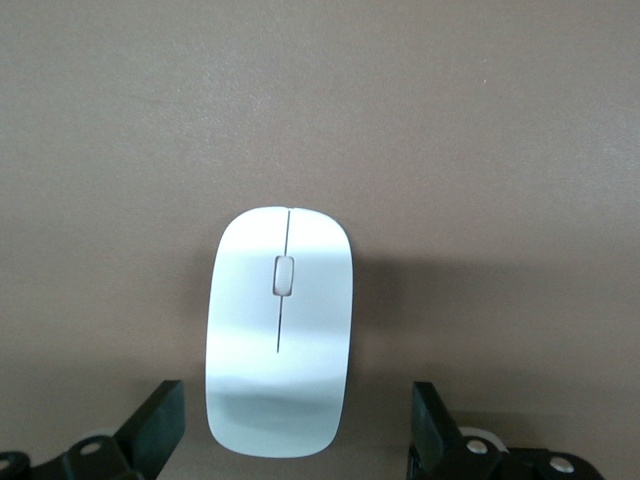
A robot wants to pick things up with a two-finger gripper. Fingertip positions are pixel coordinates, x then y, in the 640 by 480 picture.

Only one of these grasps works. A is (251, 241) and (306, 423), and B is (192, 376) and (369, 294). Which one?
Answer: B

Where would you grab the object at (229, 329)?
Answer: [[189, 329], [368, 334]]

